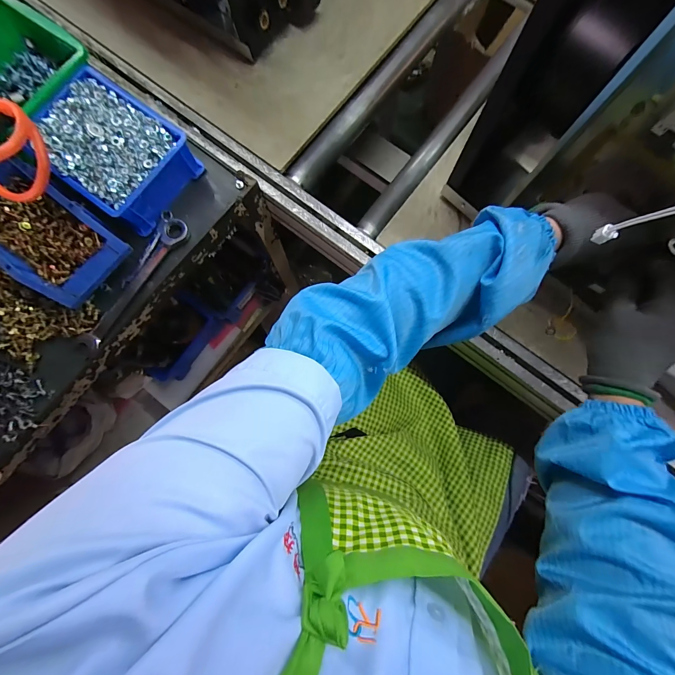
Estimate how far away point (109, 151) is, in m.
0.404
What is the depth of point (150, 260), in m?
0.435
